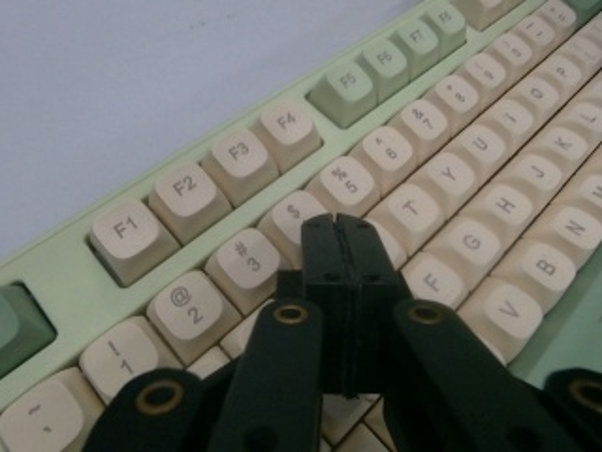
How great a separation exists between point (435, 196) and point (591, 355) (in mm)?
58

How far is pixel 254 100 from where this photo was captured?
185 mm

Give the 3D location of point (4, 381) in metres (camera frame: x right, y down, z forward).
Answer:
(-0.069, 0.036, 0.093)

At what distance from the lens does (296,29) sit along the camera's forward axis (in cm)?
21.4

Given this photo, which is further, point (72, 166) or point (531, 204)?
point (72, 166)

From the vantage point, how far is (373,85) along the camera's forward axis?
0.140 m

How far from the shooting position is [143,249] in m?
0.105

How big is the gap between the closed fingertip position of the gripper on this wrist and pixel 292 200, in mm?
18

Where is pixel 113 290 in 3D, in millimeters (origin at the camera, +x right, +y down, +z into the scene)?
(-50, 17, 107)

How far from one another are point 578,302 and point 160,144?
0.513ft

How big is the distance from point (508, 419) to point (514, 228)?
88 mm

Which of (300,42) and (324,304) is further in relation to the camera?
(300,42)

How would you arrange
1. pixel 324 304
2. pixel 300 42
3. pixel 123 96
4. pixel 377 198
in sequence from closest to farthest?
1. pixel 324 304
2. pixel 377 198
3. pixel 123 96
4. pixel 300 42

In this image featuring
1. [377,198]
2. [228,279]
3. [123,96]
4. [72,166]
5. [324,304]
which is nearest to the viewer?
[324,304]

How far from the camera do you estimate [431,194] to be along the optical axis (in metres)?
0.128

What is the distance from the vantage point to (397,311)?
69 mm

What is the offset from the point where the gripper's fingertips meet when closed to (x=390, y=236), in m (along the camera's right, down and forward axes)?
(0.018, -0.005, 0.004)

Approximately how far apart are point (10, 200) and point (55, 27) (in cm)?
10.6

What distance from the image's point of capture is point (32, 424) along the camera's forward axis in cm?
8.4

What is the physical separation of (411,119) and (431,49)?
1.50 inches

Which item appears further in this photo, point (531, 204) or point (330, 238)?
point (531, 204)

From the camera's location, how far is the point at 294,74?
19.6 cm

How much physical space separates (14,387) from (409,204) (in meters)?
0.113

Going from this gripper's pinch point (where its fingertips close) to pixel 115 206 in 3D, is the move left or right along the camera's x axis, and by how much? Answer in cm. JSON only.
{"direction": "left", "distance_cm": 5.6}

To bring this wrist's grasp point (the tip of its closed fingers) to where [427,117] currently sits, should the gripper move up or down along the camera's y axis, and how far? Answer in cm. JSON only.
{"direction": "up", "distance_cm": 4.4}

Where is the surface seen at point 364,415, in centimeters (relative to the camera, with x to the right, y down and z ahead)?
(1.3, 4.0, 8.7)

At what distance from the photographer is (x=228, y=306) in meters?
0.103
